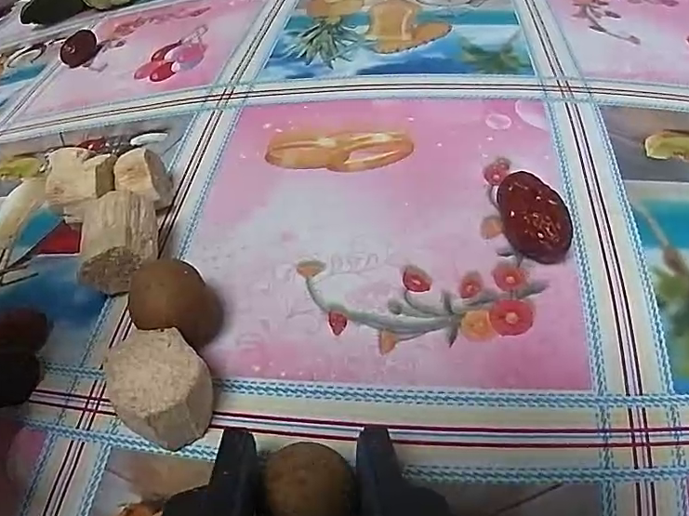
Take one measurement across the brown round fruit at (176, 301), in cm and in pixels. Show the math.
Physical span ≈ 1.8 cm
Edge pixels: (167, 329), (189, 264)
Span in pixels = √((189 - 167)² + (329 - 264)²) = 69 px
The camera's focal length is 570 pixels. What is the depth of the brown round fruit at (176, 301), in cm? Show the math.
Distance from the camera = focal length × physical span / span in pixels = 570 × 1.8 / 69 = 14.9 cm
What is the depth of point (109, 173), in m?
0.187
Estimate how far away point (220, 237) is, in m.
0.186
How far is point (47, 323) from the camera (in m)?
0.177
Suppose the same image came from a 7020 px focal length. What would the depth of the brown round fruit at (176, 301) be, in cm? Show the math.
Distance from the camera = focal length × physical span / span in pixels = 7020 × 1.8 / 69 = 183.1 cm
